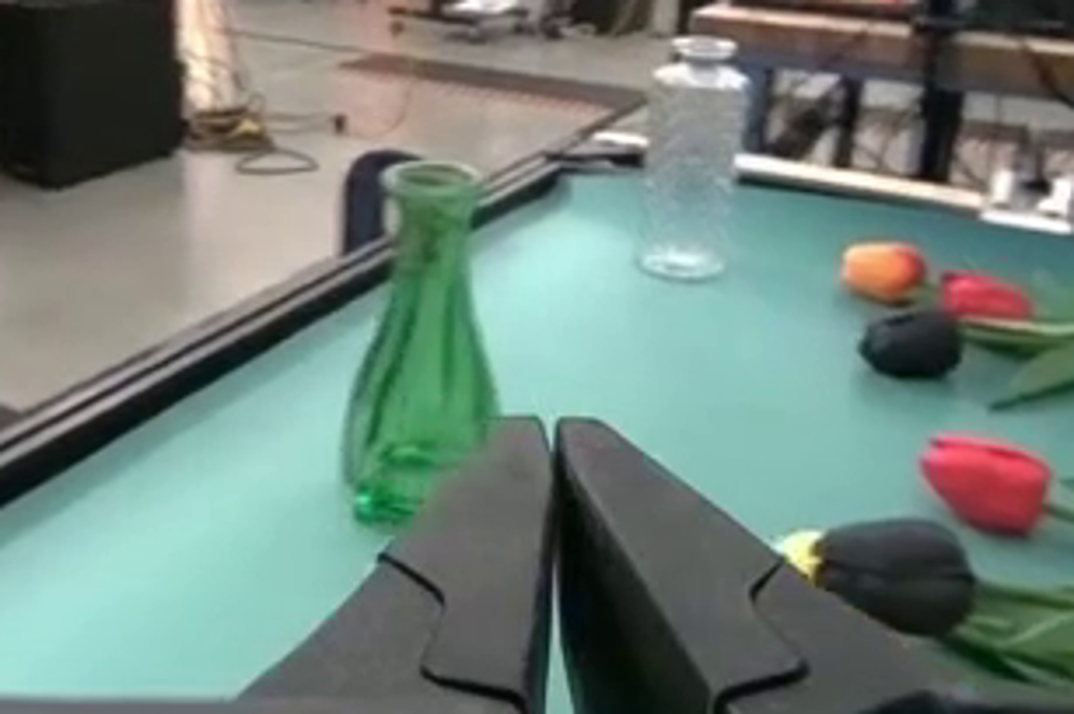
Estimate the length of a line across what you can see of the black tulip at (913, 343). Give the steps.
Actual size ≈ 4.6 cm
Endpoints: (862, 343), (960, 343)
Size in the image = 960 − 862 = 98 px
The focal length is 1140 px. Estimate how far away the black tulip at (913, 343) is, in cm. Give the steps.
Depth = focal length × actual size ÷ size in the image = 1140 × 4.6 ÷ 98 = 53.5 cm
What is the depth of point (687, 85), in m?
0.634
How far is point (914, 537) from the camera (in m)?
0.333
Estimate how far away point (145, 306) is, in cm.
276.4
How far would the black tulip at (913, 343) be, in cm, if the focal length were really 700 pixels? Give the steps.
Depth = focal length × actual size ÷ size in the image = 700 × 4.6 ÷ 98 = 32.9 cm
